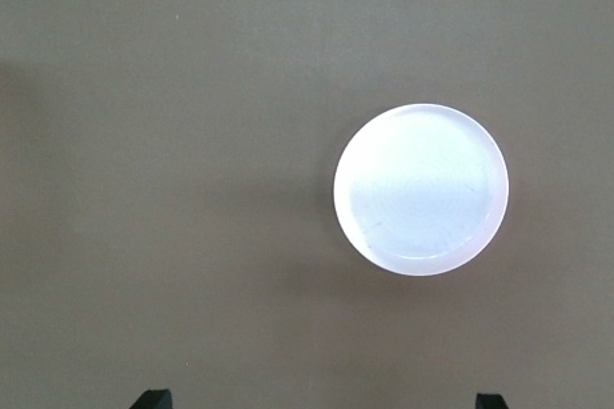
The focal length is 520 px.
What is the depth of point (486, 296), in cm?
58.8
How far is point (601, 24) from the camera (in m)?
0.52
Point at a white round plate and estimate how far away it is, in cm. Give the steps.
Position in the image: (420, 185)
Opposite edges: (334, 189), (508, 189)
Size in the image = 508 - 334 = 174 px
True size ≈ 18.4 cm
Depth = focal length * true size / size in the image = 520 * 18.4 / 174 = 55.0 cm
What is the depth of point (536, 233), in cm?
57.1
